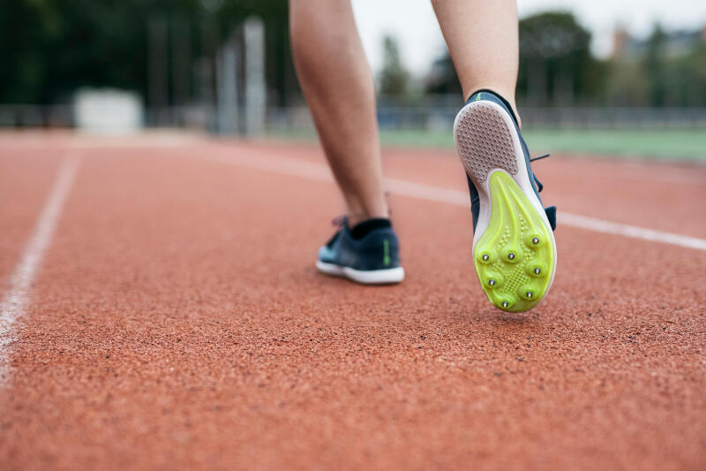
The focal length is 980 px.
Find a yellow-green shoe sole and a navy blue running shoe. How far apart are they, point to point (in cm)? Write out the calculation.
Yellow-green shoe sole: pixel (514, 249), depth ~ 113.7 cm
Navy blue running shoe: pixel (505, 205), depth ~ 114.9 cm
Gap across the image ~ 5.2 cm
Depth gap = 114.9 - 113.7 = 1.2 cm
Total distance = sqrt(gap across the image**2 + depth gap**2) = sqrt(5.2**2 + 1.2**2) = 5.3 cm
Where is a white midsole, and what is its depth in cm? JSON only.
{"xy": [363, 274], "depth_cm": 141.2}
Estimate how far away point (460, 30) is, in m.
1.19
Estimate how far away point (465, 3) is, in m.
1.19
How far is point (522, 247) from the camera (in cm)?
113.8
